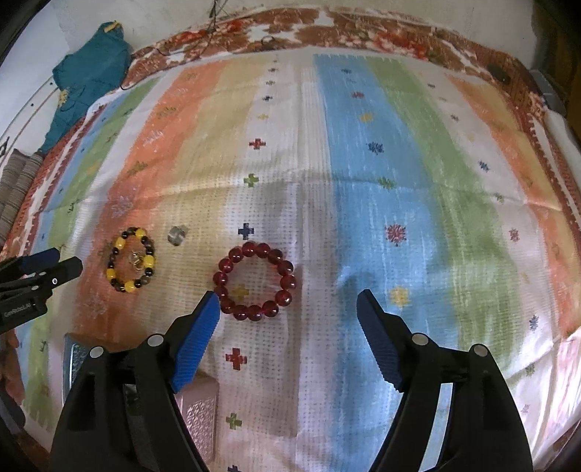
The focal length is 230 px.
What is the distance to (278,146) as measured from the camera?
0.834 ft

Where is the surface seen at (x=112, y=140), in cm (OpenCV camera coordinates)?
(-35.9, -19.4, 32.1)

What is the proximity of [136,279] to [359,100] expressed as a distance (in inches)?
15.22

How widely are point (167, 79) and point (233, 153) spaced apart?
1.302 feet

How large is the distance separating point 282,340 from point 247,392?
0.055m

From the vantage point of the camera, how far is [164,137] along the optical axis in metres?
0.295

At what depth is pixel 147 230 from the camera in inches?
8.89

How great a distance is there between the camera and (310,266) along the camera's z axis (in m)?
0.193

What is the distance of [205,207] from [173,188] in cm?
6.1

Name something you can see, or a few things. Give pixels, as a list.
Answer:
- red bracelet (255, 280)
- yellow bracelet (132, 265)

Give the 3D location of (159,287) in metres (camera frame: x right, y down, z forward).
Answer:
(-0.131, 0.051, 0.197)

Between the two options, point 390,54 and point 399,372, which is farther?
point 390,54

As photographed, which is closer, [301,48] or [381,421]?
[381,421]

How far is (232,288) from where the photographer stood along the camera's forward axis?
19.0 cm

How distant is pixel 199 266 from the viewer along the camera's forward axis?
20.3 centimetres

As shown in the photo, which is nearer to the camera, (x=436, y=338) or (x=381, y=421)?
(x=381, y=421)

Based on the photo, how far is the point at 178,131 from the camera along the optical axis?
296 mm

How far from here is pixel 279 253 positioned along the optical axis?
0.196 meters
